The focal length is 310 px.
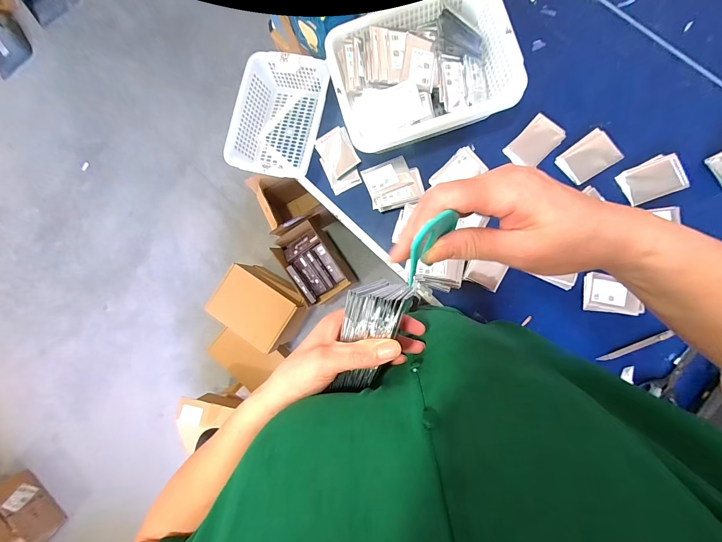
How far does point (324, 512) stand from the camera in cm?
16.0

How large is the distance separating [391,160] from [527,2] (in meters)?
0.496

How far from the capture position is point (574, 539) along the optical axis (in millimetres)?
138

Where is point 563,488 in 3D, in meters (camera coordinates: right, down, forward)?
(0.102, 0.110, 0.155)

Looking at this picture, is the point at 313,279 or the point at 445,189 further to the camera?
the point at 313,279

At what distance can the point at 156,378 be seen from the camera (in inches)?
65.46

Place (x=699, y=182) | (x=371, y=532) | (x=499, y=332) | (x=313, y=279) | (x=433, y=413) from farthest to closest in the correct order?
1. (x=313, y=279)
2. (x=699, y=182)
3. (x=499, y=332)
4. (x=433, y=413)
5. (x=371, y=532)

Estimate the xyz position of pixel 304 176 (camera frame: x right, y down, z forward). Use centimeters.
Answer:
(-13.6, -22.7, 74.0)

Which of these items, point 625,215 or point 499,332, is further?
point 499,332

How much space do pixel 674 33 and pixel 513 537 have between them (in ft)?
3.434

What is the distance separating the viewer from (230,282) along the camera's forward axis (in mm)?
1241

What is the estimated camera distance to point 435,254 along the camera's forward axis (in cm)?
19.4

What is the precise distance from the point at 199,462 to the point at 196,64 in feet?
6.798

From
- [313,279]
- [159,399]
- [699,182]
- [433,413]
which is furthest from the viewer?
[159,399]

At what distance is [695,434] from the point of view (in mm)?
211

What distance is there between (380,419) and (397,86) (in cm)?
59.9

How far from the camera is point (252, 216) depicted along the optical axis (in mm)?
1604

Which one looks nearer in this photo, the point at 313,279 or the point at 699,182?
the point at 699,182

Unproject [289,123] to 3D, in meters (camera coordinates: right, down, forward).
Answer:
(-0.178, -0.364, 0.757)

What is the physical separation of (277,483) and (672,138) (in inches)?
38.08

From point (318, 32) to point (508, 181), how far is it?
2.558 feet

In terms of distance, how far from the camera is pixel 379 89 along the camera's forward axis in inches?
23.41

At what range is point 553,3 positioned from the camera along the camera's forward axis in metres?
0.709
